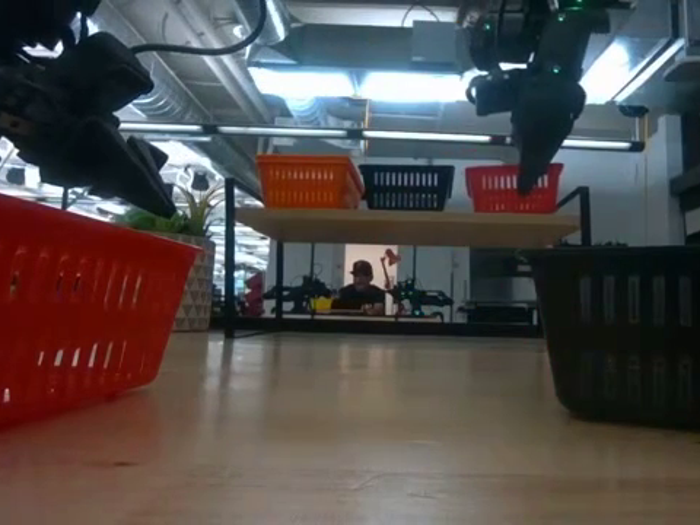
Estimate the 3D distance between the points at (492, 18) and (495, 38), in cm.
2.6
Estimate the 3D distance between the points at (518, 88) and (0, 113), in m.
0.450
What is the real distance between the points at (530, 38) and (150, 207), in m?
0.450
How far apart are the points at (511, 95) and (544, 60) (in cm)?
5.2
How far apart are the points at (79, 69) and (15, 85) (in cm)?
8.1
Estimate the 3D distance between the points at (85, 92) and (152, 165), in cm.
10.5
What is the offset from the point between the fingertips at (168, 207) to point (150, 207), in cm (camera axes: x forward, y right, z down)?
-1.0, -0.8, 0.1
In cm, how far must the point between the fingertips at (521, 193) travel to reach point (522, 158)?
4.0
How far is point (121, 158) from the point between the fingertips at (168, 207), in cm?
4.7
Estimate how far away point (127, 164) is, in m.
0.355
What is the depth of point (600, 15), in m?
0.515
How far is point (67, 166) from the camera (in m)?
0.344
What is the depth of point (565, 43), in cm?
52.0
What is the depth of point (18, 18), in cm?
35.4
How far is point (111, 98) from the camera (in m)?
0.386
